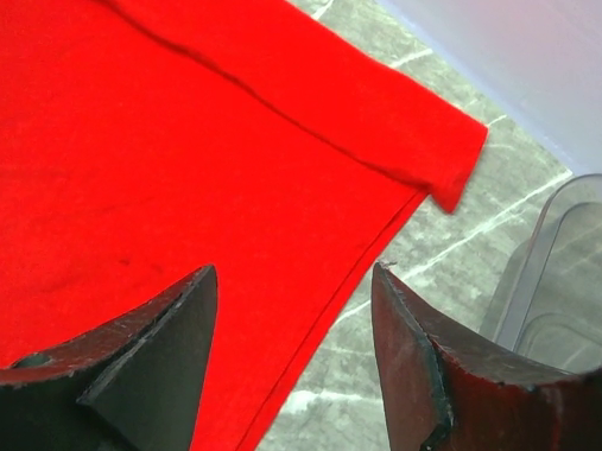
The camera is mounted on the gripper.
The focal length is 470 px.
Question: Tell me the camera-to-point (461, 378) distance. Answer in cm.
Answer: 6

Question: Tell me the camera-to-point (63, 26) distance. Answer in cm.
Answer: 36

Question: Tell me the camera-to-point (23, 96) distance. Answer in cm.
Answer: 34

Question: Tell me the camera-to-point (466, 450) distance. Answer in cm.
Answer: 6

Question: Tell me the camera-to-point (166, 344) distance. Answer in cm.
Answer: 10

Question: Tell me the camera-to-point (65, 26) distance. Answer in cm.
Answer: 36

